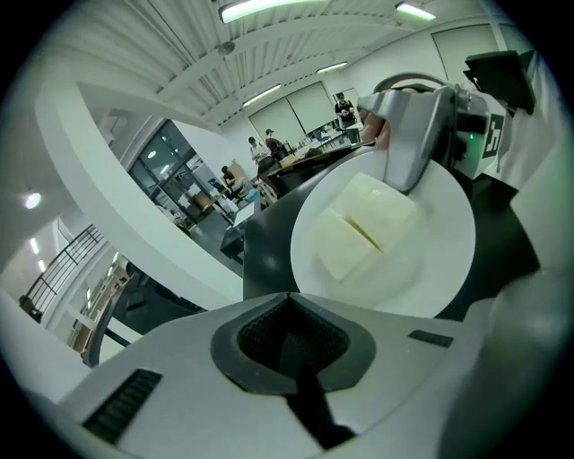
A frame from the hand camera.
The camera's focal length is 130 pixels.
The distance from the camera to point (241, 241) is 138.8 cm.
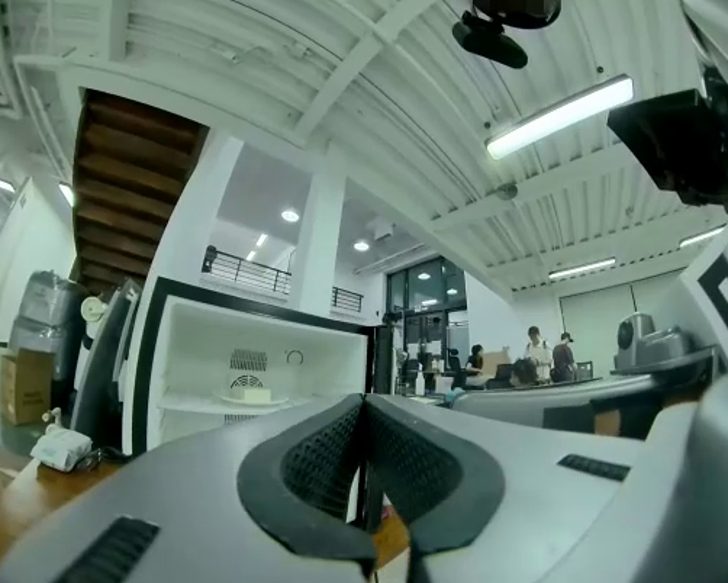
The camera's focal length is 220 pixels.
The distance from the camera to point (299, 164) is 186.8 cm.
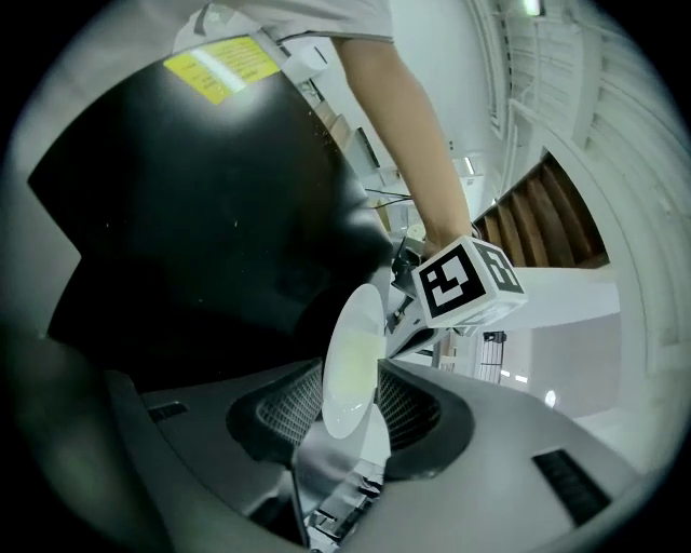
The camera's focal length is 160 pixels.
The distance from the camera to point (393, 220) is 256.4 cm.
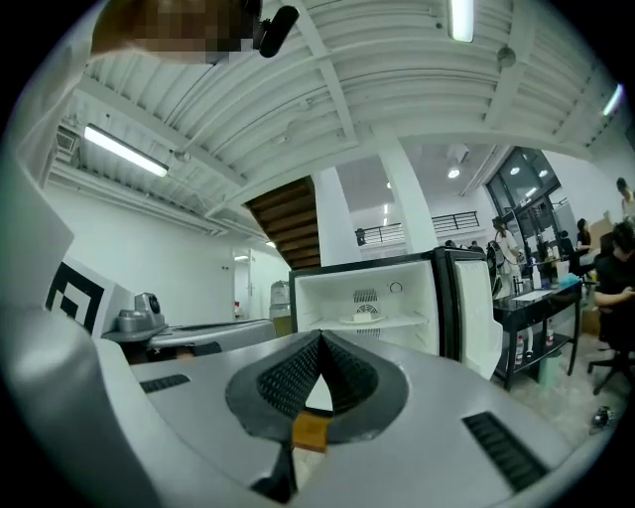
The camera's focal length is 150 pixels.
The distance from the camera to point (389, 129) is 146.2 cm.
